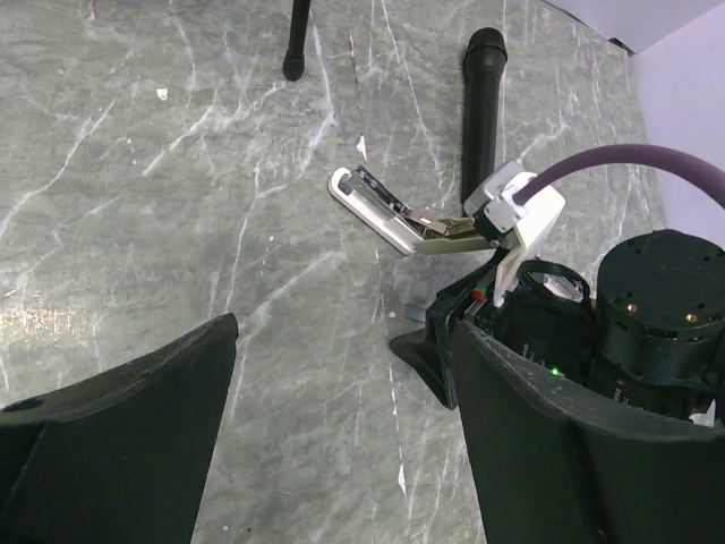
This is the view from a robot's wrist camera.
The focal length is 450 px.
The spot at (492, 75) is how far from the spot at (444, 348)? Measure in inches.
roughly 14.1 in
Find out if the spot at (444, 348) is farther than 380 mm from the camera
nope
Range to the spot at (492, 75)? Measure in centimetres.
roughly 49.8 cm
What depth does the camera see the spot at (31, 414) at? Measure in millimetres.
roughly 68 mm
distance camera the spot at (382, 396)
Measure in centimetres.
roughly 38.0 cm
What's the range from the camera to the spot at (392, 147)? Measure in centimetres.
roughly 44.4 cm
